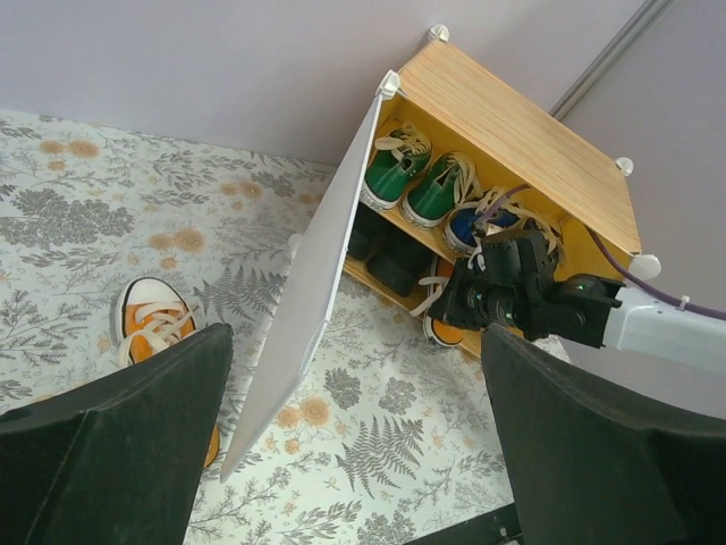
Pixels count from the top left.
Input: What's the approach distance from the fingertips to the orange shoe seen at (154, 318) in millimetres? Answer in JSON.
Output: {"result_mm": 210}
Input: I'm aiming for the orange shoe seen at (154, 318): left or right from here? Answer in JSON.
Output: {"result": "left"}
